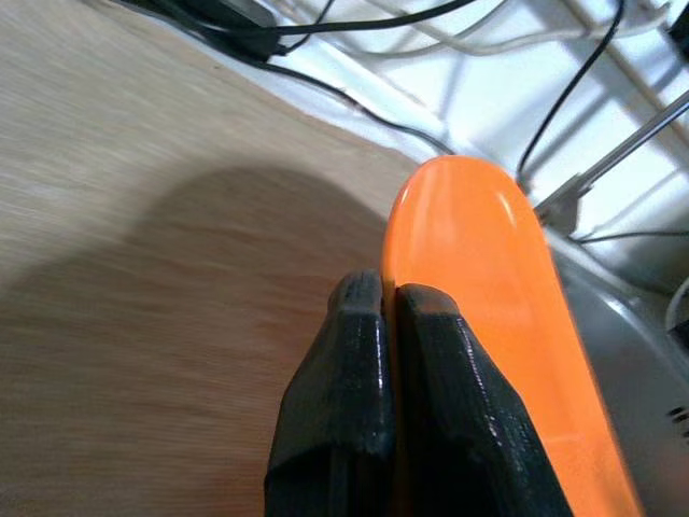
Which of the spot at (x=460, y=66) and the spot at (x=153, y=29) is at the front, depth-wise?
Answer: the spot at (x=153, y=29)
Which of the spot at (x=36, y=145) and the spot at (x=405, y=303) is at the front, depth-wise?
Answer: the spot at (x=405, y=303)
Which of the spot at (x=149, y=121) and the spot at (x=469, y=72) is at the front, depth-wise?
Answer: the spot at (x=149, y=121)
